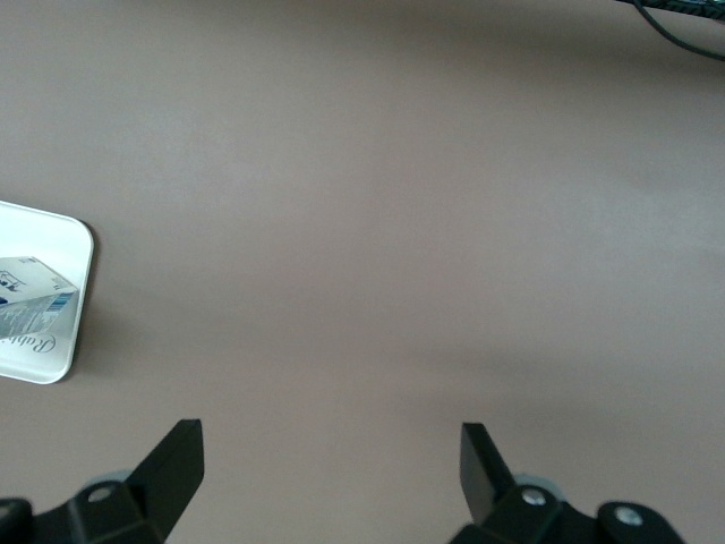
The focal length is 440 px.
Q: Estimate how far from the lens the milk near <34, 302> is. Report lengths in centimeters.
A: Approximately 49.7 centimeters.
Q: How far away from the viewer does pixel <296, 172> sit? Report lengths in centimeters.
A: 55.8 centimeters.
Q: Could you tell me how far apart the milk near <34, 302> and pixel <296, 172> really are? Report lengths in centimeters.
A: 33.8 centimeters or so.
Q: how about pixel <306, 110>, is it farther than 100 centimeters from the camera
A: Nope.
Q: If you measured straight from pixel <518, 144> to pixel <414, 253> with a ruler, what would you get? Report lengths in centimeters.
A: Straight line: 19.2 centimeters.
